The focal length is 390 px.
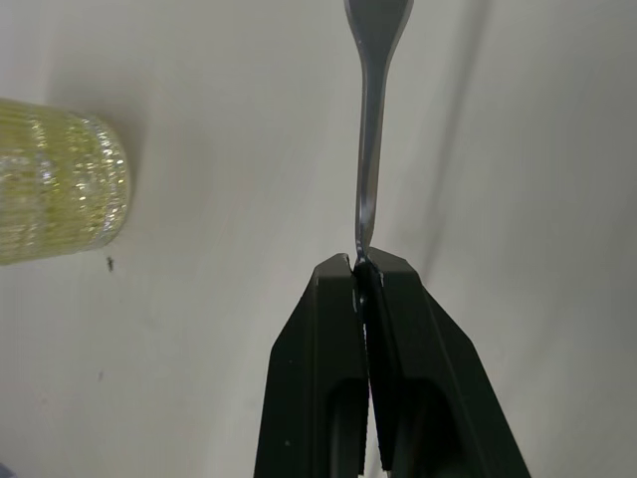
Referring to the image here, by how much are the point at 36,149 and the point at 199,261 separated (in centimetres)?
7.5

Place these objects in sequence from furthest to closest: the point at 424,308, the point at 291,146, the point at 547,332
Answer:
the point at 291,146
the point at 547,332
the point at 424,308

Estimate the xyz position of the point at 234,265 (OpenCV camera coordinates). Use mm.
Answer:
(-34, 12, 158)

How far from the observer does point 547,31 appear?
111 mm

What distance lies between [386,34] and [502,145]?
0.054 meters

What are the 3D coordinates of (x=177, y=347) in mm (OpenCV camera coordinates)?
(-63, 49, 174)

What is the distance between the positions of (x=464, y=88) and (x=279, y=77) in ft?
0.211

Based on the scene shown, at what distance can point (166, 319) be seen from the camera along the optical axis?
17.5 cm

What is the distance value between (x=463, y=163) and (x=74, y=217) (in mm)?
155

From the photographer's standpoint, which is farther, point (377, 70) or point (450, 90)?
point (450, 90)

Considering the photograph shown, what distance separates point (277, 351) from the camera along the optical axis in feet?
0.218

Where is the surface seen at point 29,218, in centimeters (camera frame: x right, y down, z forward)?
(-11.0, -0.7, 14.7)

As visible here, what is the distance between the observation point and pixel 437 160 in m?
0.125

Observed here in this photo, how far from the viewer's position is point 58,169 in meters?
0.155

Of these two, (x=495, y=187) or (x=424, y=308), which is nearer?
(x=424, y=308)

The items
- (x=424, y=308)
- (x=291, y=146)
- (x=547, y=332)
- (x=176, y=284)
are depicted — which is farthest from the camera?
(x=176, y=284)

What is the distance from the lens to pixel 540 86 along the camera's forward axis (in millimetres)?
113

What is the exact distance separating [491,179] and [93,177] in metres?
0.158

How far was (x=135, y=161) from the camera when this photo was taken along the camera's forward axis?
0.568 feet

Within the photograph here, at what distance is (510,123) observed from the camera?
0.117 meters

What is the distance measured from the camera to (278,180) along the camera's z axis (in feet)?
0.480

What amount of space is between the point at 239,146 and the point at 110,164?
0.220 ft

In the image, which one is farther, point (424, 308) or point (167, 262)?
point (167, 262)
